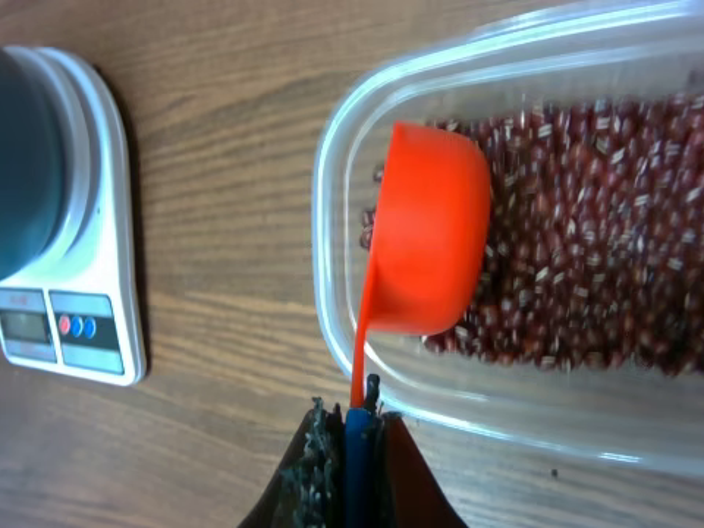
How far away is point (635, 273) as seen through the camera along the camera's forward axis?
0.16 m

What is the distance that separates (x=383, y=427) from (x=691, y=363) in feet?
0.40

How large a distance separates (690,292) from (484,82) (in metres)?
0.10

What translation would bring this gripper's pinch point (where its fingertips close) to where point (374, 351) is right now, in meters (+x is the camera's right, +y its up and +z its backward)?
(0.008, -0.009, -0.143)

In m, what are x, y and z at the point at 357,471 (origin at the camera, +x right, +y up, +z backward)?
(0.001, -0.032, -0.074)

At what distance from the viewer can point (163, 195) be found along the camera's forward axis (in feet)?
0.99

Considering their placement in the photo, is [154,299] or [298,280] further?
[154,299]

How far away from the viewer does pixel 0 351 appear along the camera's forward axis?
414mm

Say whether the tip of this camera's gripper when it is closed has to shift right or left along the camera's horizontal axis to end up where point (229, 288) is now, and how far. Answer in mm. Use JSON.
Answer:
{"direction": "left", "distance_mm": 75}

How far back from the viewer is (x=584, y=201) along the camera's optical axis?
0.16 m

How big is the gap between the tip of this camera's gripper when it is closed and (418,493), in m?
0.03

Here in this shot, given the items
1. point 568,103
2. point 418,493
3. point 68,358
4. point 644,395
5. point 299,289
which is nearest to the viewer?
point 418,493

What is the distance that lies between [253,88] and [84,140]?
107mm

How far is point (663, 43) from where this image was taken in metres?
0.17

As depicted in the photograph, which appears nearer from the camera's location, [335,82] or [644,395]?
[644,395]

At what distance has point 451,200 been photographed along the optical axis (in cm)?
13.1

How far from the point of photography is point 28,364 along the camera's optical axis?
1.205 ft

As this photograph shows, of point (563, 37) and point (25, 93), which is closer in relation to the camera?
point (563, 37)

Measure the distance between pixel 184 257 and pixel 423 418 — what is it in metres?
0.17

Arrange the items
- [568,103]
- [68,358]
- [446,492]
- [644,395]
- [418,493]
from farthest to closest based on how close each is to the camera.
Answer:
1. [68,358]
2. [446,492]
3. [644,395]
4. [568,103]
5. [418,493]

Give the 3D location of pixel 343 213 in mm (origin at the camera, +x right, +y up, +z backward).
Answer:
(-2, 17, -162)

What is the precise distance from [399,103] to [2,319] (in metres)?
0.37

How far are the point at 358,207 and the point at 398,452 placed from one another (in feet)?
0.34

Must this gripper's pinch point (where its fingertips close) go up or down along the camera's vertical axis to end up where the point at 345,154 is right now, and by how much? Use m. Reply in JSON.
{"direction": "up", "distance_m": 0.070}

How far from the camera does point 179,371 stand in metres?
0.31

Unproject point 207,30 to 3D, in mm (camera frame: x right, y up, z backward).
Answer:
(-83, 135, -276)

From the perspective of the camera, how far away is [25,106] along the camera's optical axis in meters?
0.25
